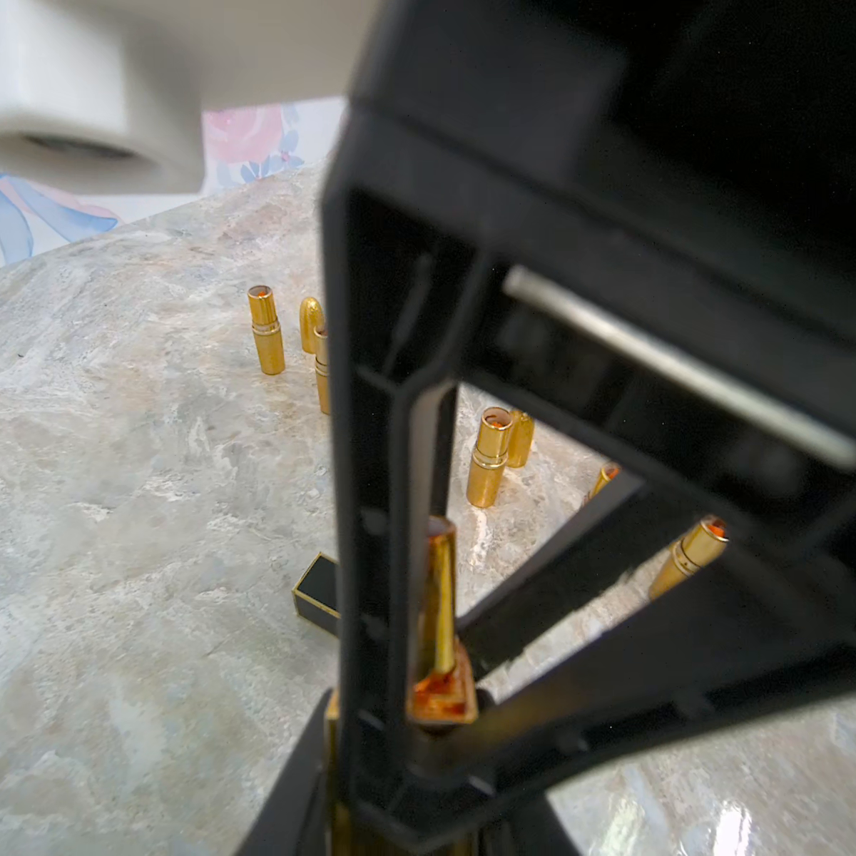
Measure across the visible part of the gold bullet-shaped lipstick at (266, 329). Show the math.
True size ≈ 6.1 cm
Edges: (257, 285), (276, 374)
Size in pixels = √((276 − 257)² + (374 − 285)²) = 91 px
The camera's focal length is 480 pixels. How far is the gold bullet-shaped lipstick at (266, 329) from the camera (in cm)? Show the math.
Distance from the camera = focal length × true size / size in pixels = 480 × 6.1 / 91 = 32.2 cm
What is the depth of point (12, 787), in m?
0.185
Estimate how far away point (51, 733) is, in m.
0.198
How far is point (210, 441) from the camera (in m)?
0.314
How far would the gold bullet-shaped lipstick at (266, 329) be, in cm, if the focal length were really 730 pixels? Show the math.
Distance from the camera = focal length × true size / size in pixels = 730 × 6.1 / 91 = 48.9 cm
